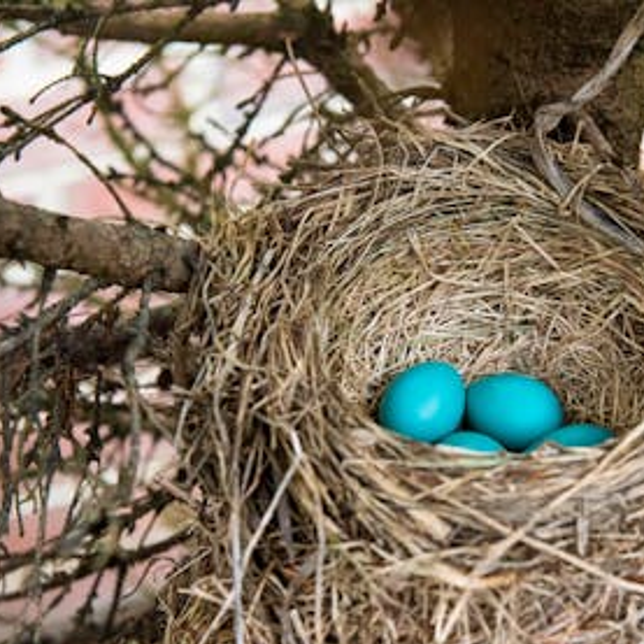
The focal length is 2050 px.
Prompt: Compared to 0.88 centimetres, is the blue egg at pixel (512, 408) wider? True or false?
Response: true

Prompt: Say the depth of the blue egg at pixel (512, 408). Reply in plain English.
Response: The blue egg at pixel (512, 408) has a depth from the camera of 58.9 centimetres.

